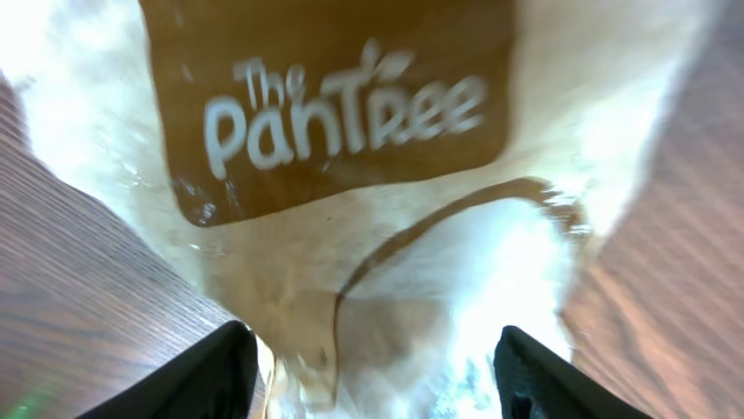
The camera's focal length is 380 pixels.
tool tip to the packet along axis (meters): 0.033
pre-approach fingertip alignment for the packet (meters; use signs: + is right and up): -0.001, 0.038
